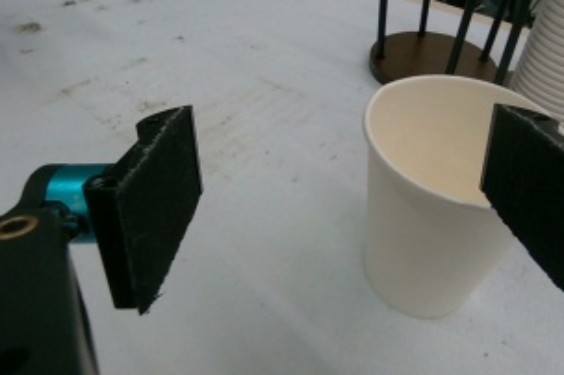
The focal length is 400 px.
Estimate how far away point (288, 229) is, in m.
0.221
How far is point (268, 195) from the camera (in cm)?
24.0
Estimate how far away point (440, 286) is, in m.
0.164
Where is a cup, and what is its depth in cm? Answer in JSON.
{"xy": [438, 238], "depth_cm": 14.0}
